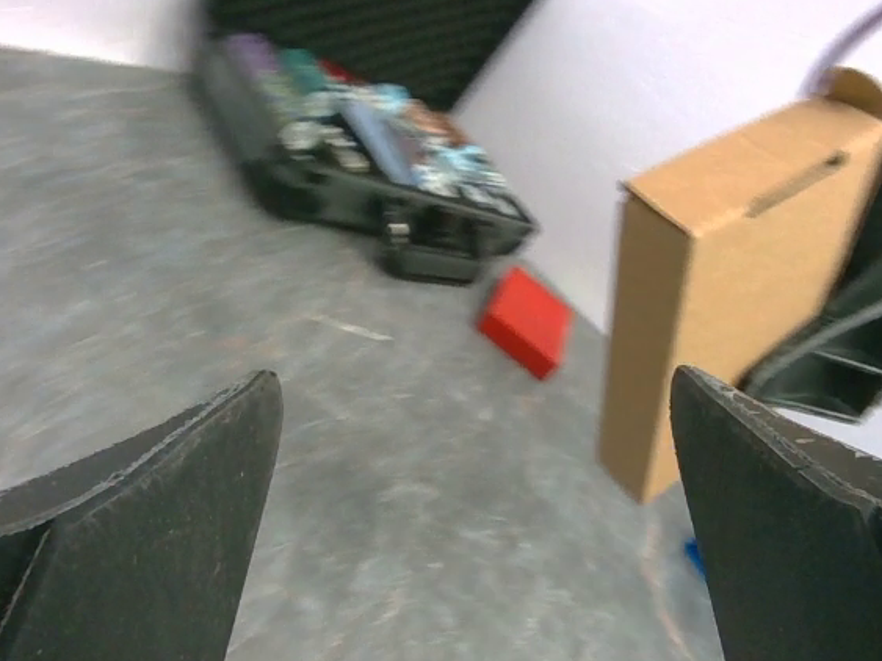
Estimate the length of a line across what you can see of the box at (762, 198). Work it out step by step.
Physical size ≈ 12.2 cm
Edges: (605, 387), (864, 77)
Apparent size = √((864 − 605)² + (387 − 77)²) = 404 px
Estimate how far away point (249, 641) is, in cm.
28.8
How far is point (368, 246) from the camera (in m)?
0.604
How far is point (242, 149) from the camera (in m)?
0.545
